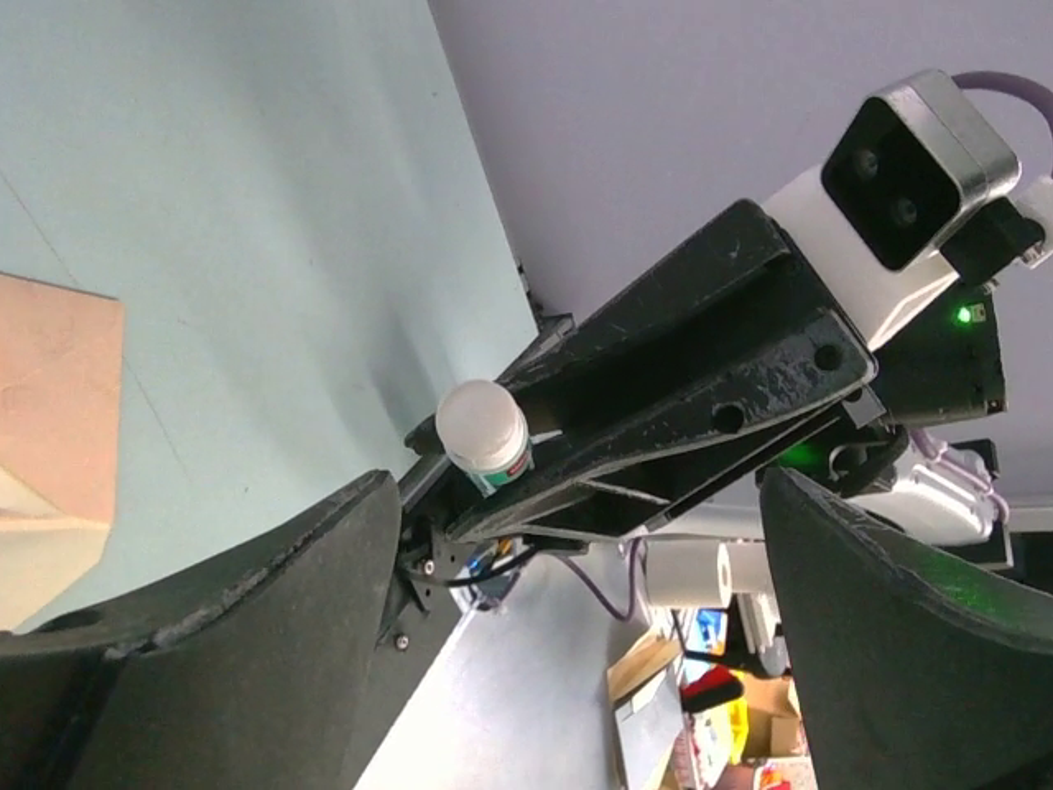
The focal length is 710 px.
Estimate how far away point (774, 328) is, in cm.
21.3
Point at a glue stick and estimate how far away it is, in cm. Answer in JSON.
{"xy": [482, 428], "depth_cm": 15.3}
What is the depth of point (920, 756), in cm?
8.0
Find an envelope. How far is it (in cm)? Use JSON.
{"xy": [4, 344], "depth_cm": 30.8}
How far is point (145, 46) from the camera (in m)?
0.39
